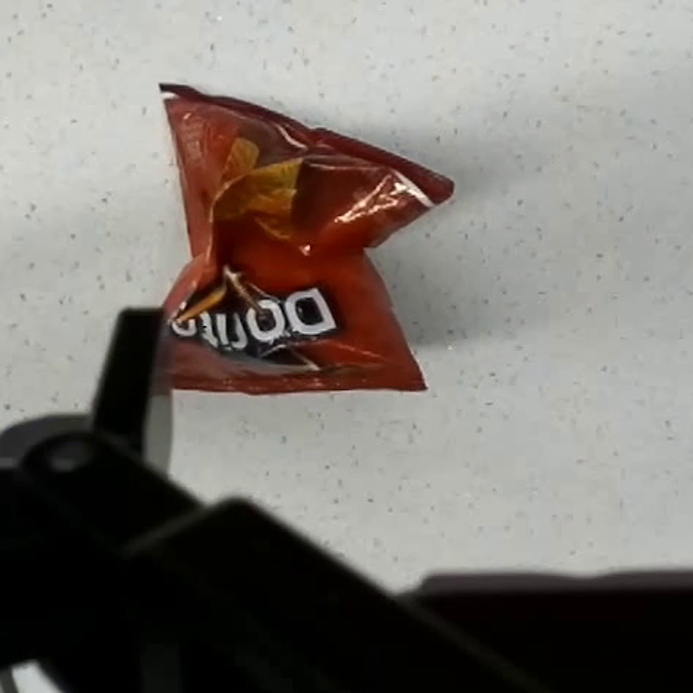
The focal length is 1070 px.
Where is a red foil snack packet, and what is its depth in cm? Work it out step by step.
Pixel: (300, 195)
Edge pixels: (307, 128), (312, 391)
Size in pixels = √((312 − 307)² + (391 − 128)²) = 263 px
Physical size ≈ 10.5 cm
Distance from the camera = focal length × physical size / size in pixels = 1070 × 10.5 / 263 = 42.7 cm
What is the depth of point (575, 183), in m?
0.50
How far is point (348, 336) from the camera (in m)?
0.41
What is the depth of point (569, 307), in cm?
51.5
